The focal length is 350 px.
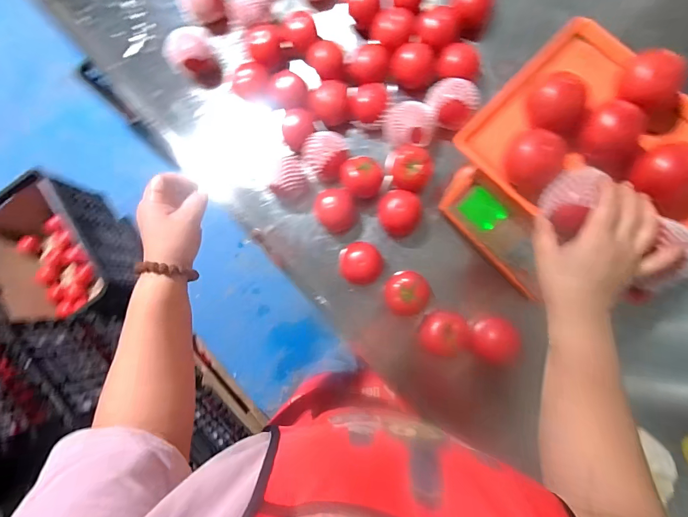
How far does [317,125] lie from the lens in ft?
1.948

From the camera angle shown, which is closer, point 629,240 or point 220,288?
point 629,240

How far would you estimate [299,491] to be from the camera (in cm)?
23.9

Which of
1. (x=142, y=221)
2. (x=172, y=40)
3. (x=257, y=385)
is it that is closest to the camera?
(x=142, y=221)

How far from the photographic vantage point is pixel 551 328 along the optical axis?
1.205ft

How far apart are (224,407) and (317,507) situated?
1.105 metres

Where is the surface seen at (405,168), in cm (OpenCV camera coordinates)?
(9.4, -13.7, 53.4)

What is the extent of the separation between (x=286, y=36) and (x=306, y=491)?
2.142 ft

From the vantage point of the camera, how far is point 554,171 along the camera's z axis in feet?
1.407

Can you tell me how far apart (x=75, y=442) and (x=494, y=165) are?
0.528 metres

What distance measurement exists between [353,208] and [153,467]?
0.416 meters

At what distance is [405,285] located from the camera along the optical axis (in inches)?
20.64

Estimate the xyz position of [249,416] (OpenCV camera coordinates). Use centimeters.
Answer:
(-33.6, 56.3, 124.7)

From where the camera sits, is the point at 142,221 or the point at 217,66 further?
the point at 217,66

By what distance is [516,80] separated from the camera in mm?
456

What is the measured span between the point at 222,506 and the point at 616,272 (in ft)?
1.278

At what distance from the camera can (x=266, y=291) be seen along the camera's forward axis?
4.663ft

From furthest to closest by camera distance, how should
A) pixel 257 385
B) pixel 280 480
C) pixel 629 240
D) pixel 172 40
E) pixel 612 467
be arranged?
pixel 257 385, pixel 172 40, pixel 629 240, pixel 612 467, pixel 280 480

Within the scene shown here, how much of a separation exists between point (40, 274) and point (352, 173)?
1.288 meters

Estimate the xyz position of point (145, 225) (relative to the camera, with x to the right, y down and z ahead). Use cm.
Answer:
(-21.8, -3.6, 38.5)

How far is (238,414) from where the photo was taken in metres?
1.221

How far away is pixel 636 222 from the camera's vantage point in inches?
13.80

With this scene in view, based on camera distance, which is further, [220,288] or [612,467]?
[220,288]
